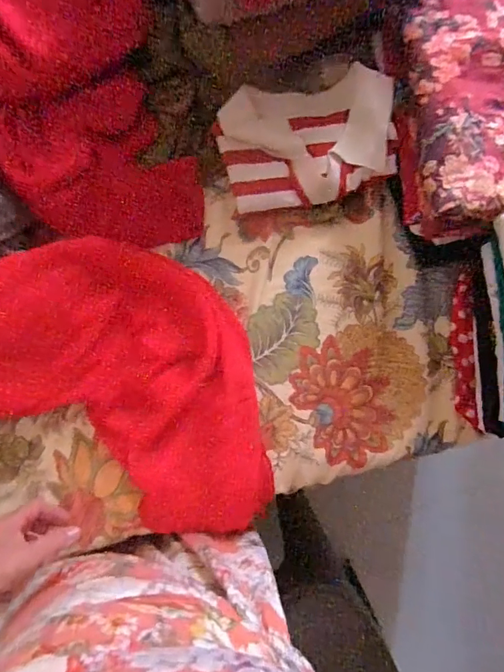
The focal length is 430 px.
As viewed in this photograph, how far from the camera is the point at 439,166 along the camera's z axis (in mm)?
496

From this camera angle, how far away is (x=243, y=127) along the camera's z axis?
0.57 m

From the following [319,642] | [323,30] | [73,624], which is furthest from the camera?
[319,642]

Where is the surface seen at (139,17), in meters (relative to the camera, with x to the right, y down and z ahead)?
(-0.133, -0.375, 0.510)

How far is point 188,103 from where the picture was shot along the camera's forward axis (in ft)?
1.83

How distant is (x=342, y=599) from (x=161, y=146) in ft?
2.75

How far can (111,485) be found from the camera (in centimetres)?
57.9

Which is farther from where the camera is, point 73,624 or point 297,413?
point 297,413

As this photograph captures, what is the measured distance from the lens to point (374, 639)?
78.5cm

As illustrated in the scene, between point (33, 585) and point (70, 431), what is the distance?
0.18 m

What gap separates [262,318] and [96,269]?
8.96 inches

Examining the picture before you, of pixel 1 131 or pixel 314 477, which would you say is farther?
pixel 314 477

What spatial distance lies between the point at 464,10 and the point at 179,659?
2.261 feet

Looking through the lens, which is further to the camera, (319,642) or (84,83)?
(319,642)

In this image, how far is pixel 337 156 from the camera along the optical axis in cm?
57.1

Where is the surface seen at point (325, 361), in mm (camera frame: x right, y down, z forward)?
(103, 36, 603)

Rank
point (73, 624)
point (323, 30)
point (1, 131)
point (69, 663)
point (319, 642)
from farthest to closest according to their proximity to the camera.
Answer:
1. point (319, 642)
2. point (323, 30)
3. point (1, 131)
4. point (73, 624)
5. point (69, 663)

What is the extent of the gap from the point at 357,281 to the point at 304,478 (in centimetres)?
28.7

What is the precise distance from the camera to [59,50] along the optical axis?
0.50 m

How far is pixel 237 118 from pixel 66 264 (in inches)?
11.49

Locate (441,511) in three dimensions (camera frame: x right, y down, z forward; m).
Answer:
(0.520, 0.480, 1.189)

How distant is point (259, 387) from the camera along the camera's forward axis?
1.960 ft

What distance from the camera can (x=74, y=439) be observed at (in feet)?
1.89
